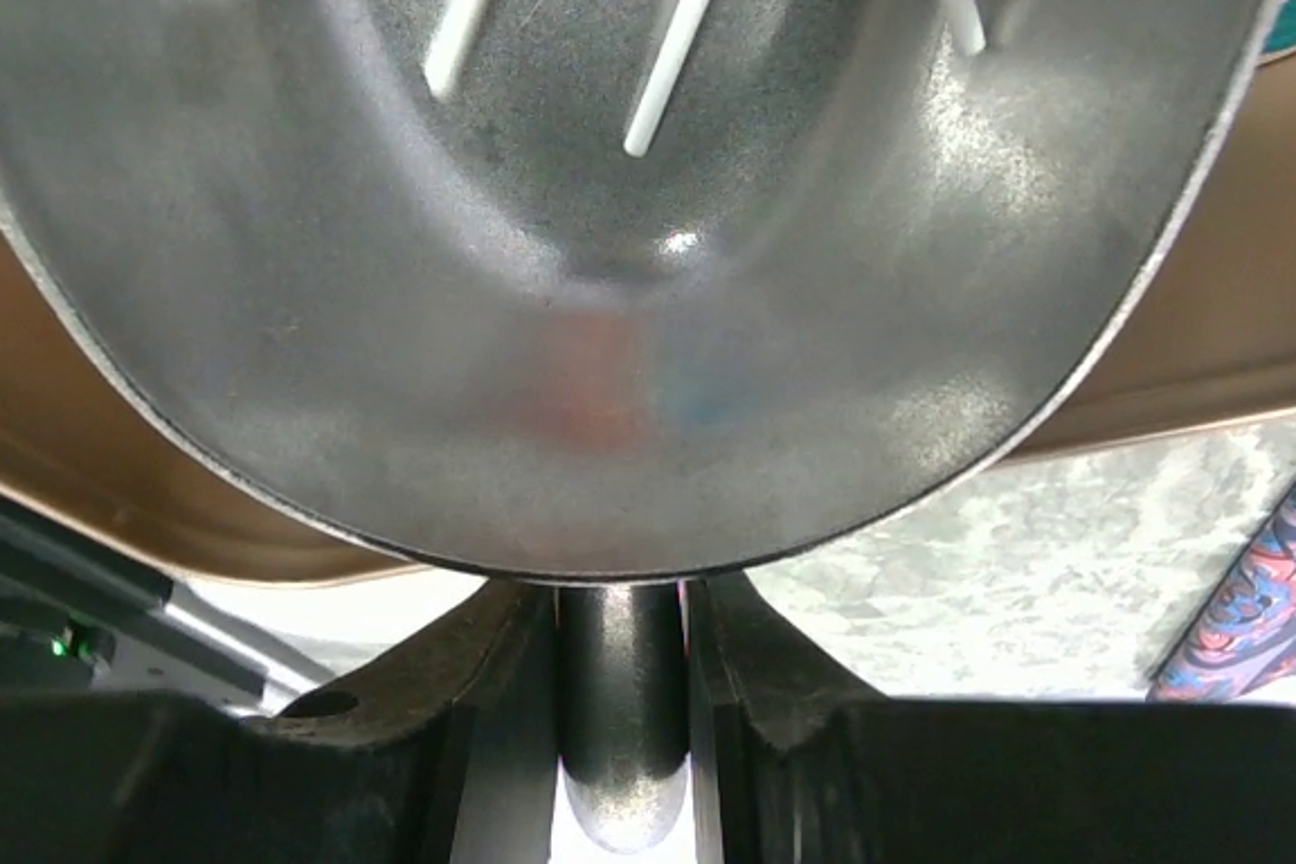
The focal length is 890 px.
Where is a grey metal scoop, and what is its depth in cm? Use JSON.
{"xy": [478, 336], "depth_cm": 10.3}
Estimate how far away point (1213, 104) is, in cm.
6.7
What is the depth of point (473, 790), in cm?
7.2
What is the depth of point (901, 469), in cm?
8.7
